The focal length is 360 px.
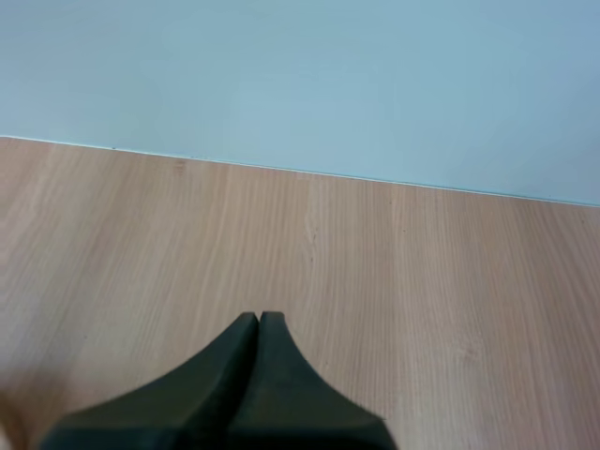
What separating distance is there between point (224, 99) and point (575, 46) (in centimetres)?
25.6

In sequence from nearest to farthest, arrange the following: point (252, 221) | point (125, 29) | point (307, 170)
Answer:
1. point (125, 29)
2. point (252, 221)
3. point (307, 170)

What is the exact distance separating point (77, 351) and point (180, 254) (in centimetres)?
10.5

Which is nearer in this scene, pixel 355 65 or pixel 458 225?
pixel 355 65

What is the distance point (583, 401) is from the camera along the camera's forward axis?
277 mm

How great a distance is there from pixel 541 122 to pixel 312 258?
8.73 inches

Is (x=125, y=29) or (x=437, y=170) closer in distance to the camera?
(x=125, y=29)

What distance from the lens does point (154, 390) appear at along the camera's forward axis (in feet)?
0.211

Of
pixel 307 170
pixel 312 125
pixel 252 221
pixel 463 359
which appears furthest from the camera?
pixel 307 170

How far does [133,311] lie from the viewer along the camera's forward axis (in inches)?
11.46

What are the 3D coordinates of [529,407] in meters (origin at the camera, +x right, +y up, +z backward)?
(0.172, -0.136, -0.273)

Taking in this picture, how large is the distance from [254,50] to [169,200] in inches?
6.40

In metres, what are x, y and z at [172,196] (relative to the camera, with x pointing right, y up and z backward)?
(-0.125, 0.031, -0.350)

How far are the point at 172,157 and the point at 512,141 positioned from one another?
0.324 m

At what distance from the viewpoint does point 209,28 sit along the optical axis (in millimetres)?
250

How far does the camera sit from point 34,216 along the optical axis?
0.329 m

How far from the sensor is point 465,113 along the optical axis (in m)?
0.295

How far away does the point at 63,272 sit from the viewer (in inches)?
11.97

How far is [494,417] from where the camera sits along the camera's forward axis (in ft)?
0.877

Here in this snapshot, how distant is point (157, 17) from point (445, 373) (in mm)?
335

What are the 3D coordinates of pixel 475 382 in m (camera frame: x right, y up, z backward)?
(0.134, -0.120, -0.279)

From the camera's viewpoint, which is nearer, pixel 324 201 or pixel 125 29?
pixel 125 29

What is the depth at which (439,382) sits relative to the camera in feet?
0.912
